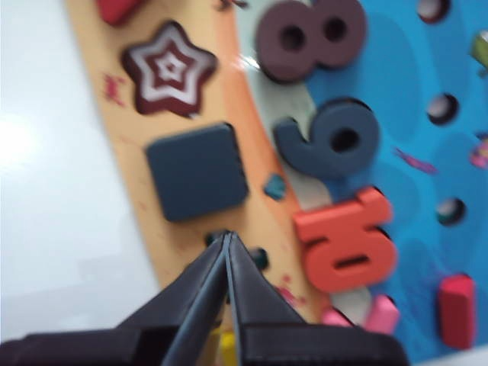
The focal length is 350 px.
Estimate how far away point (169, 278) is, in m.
0.15
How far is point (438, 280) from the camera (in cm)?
15.6
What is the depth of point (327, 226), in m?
0.14
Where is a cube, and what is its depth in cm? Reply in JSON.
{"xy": [197, 171], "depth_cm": 13.0}
